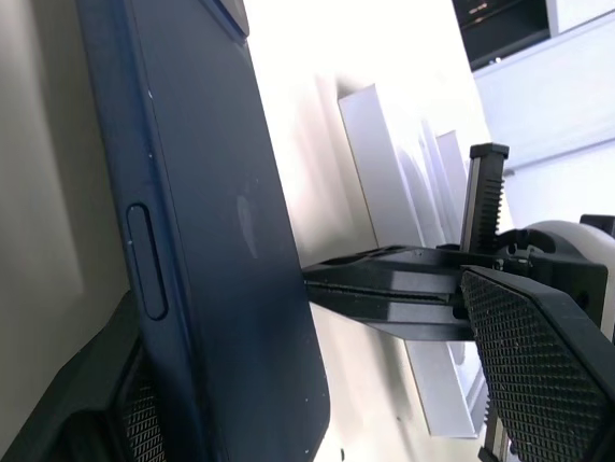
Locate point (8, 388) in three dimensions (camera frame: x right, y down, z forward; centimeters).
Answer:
(-5.0, 2.6, 6.8)

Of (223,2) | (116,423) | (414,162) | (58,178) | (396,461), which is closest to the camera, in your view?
(116,423)

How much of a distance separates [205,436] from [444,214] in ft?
0.782

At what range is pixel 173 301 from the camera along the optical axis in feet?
0.213

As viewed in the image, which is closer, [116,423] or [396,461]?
[116,423]

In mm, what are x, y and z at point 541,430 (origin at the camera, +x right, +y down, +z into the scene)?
(39, 33, 70)

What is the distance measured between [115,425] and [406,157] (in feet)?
0.674

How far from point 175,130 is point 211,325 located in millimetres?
35

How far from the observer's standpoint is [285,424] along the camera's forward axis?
9.7 cm

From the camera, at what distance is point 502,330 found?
0.084 meters

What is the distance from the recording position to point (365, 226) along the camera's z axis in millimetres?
202

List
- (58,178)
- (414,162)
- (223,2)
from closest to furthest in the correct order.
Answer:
1. (58,178)
2. (223,2)
3. (414,162)

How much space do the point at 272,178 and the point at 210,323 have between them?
2.59 inches

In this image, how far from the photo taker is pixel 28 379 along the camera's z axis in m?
0.070

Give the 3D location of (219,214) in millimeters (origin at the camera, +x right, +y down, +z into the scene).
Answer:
(-18, -3, 86)

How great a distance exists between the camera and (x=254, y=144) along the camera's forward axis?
123 mm

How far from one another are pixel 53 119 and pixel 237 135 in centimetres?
4.2

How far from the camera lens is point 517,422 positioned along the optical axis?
0.254 feet

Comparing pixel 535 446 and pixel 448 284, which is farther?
pixel 448 284

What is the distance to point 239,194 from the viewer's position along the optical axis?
0.334 feet

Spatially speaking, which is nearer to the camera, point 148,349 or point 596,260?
point 148,349

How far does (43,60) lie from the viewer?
0.289ft

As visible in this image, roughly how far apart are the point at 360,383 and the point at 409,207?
3.35 inches
